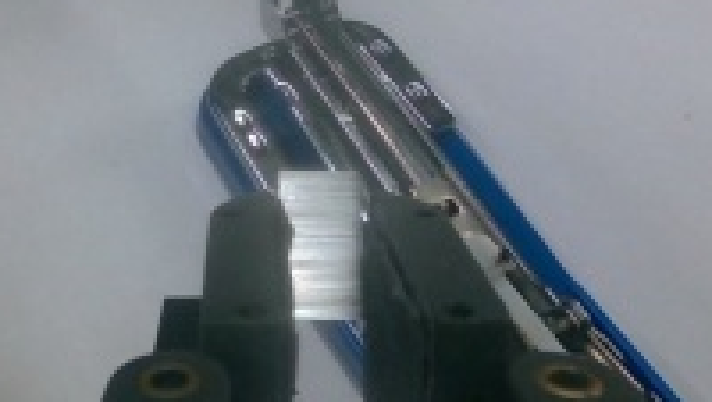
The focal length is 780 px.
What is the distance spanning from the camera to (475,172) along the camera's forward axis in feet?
0.640

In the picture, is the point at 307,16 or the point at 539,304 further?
the point at 307,16

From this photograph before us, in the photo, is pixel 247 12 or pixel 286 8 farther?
pixel 247 12

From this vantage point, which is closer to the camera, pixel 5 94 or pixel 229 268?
pixel 229 268

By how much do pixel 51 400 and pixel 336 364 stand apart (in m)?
0.064

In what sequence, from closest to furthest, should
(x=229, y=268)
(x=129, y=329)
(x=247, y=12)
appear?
1. (x=229, y=268)
2. (x=129, y=329)
3. (x=247, y=12)

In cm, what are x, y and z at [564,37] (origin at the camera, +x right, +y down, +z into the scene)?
(5.9, -4.8, 23.5)

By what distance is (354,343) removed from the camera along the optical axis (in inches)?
6.65

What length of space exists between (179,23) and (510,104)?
10.1 cm

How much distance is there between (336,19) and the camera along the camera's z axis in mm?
185

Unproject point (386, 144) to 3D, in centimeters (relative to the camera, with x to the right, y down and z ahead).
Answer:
(0.6, -1.2, 17.1)

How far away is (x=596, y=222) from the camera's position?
199 millimetres

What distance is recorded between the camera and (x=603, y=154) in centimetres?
21.1

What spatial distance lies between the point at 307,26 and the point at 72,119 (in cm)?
7.5

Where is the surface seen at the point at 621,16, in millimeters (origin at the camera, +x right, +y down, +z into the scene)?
(77, -55, 241)

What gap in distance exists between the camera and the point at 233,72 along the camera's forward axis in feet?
0.659

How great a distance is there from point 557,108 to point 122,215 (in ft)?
0.394

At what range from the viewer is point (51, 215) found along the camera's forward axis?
0.191 metres

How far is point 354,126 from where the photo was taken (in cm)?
17.5

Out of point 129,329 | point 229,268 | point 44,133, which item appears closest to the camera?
point 229,268

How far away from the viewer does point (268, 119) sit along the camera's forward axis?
0.625 ft

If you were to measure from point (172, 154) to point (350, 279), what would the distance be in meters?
0.123

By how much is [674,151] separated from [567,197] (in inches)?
1.30
